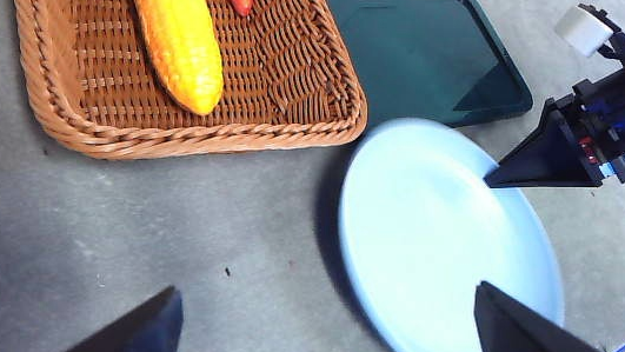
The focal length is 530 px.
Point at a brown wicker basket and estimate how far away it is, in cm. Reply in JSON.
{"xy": [74, 128], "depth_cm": 25.6}
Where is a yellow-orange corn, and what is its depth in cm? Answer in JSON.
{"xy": [177, 17], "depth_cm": 33.0}
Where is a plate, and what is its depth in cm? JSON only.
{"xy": [439, 252], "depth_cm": 40.7}
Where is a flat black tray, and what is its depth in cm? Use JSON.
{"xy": [427, 52], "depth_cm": 52.5}
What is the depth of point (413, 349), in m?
0.35
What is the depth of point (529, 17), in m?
0.67
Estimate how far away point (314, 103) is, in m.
0.37
